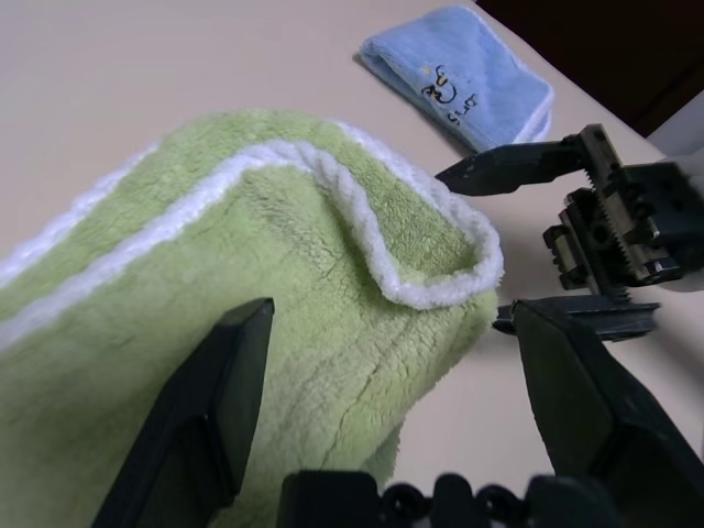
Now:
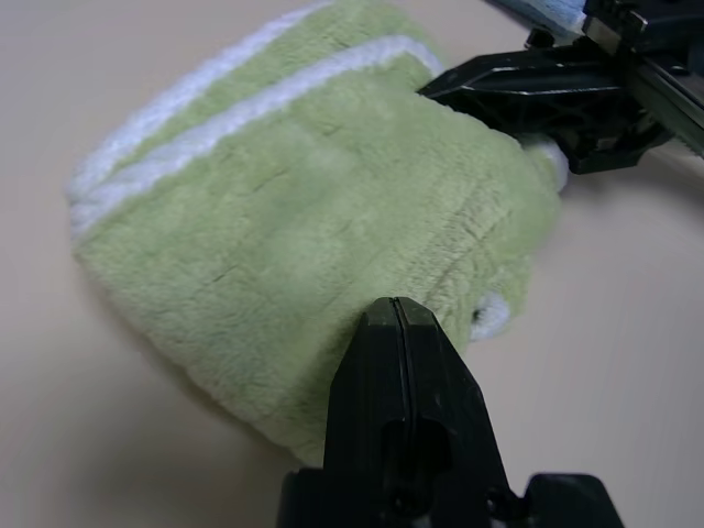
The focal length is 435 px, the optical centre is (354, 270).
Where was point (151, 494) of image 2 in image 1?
out of view
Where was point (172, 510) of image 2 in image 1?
out of view
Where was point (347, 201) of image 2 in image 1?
hidden
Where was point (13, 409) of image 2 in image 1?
out of view
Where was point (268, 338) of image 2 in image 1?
hidden
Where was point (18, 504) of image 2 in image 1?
out of view
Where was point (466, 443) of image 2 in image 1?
on the gripper
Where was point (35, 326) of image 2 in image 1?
out of view
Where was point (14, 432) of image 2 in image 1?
out of view
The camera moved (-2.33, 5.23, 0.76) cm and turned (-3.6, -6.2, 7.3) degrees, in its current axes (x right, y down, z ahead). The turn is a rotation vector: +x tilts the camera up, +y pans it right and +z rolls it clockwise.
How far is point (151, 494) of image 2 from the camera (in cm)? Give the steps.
Match in image 1: out of view, so can't triangulate
Depth by eye ≈ 12.1 cm
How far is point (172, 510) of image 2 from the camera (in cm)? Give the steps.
Match in image 1: out of view, so can't triangulate
Depth by eye ≈ 12.0 cm
